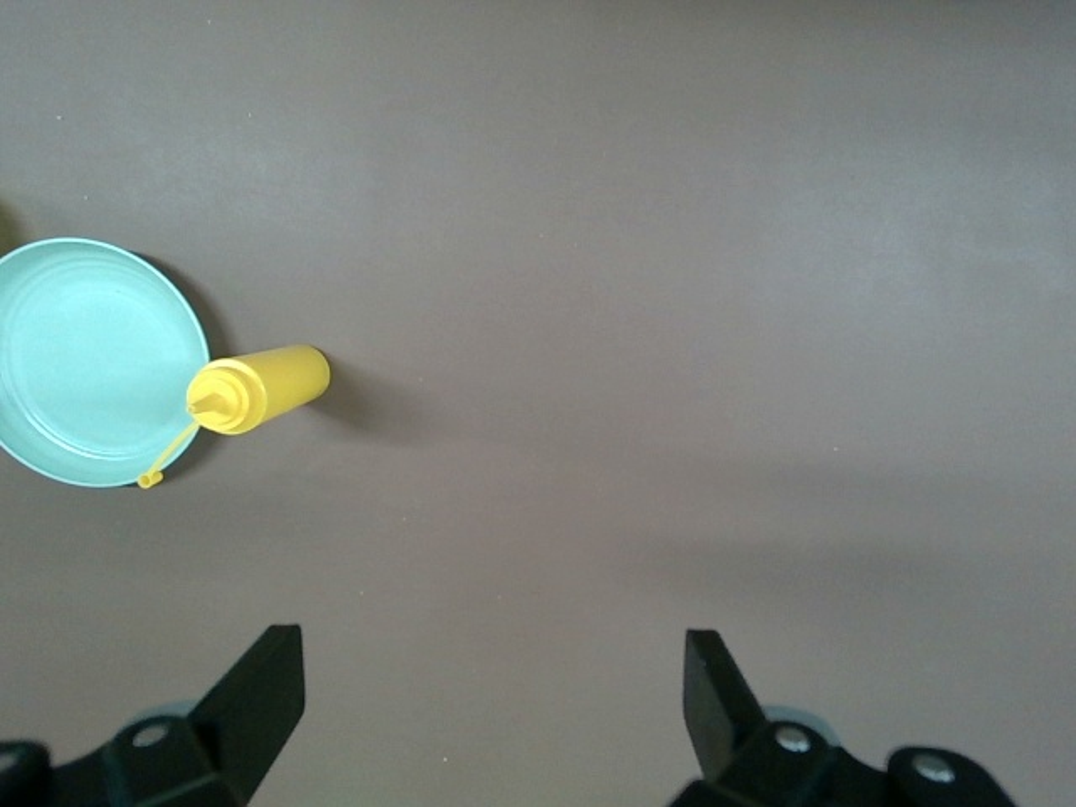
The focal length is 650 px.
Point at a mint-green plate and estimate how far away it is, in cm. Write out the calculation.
Pixel: (84, 362)
Edges: (105, 244), (105, 486)
Size in the image = 486 - 244 = 242 px
Actual size ~ 19.7 cm
Distance from the camera = focal length * actual size / size in the image = 650 * 19.7 / 242 = 52.9 cm
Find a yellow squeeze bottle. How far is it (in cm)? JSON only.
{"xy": [261, 392], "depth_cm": 40.5}
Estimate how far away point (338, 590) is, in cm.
57.4
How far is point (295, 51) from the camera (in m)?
0.50
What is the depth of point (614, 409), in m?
0.54
